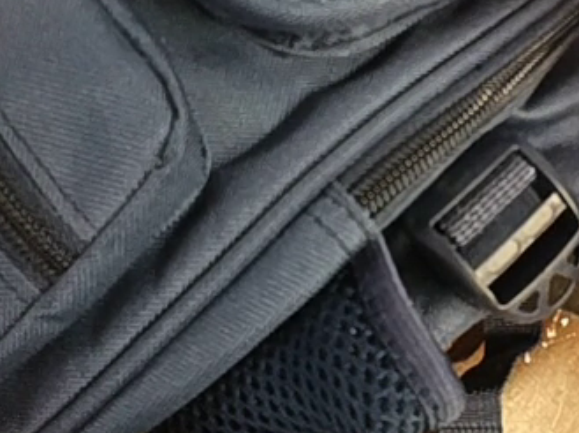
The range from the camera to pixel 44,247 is 9.8 centimetres.
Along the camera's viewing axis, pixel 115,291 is 10.6 centimetres out.
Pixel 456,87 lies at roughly 11.4 centimetres from the camera.
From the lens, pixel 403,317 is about 9.8 centimetres away.
